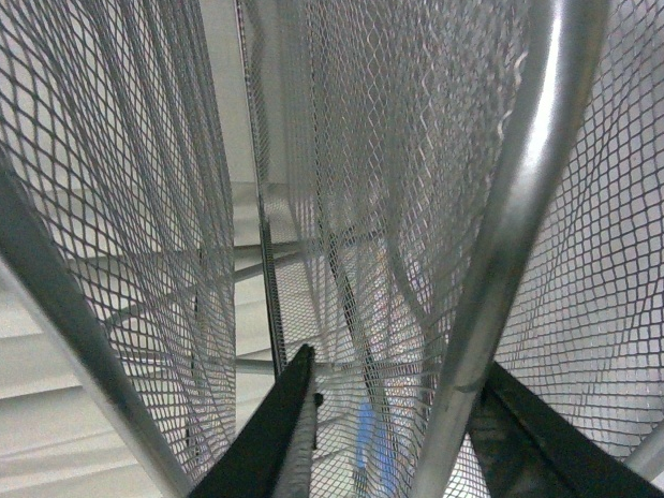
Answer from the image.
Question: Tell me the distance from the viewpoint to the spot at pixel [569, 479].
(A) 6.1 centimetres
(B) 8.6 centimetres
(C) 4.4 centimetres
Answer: (A) 6.1 centimetres

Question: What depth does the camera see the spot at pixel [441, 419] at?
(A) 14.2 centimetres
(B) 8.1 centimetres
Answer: (B) 8.1 centimetres

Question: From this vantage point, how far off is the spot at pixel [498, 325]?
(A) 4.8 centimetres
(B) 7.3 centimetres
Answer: (B) 7.3 centimetres

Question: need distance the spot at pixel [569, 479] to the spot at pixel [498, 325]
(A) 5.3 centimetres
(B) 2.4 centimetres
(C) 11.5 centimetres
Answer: (B) 2.4 centimetres

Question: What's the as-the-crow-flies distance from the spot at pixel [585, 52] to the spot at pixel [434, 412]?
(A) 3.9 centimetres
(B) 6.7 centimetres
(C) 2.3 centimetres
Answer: (B) 6.7 centimetres

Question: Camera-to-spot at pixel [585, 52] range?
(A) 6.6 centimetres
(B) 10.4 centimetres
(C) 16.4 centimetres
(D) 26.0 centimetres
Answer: (A) 6.6 centimetres

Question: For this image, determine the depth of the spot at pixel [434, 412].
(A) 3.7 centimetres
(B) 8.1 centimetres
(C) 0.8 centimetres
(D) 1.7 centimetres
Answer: (B) 8.1 centimetres

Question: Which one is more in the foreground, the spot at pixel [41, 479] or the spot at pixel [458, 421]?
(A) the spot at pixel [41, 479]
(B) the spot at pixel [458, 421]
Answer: (B) the spot at pixel [458, 421]

